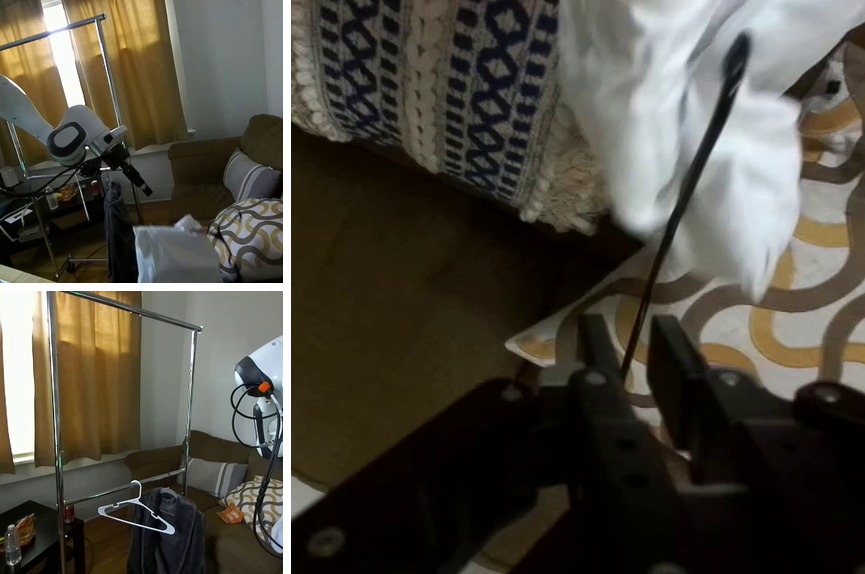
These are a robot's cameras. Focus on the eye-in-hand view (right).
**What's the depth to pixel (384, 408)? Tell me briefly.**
75.9 centimeters from the camera.

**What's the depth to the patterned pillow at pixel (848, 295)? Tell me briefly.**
56.4 centimeters from the camera.

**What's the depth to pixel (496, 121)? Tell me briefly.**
55.3 centimeters from the camera.

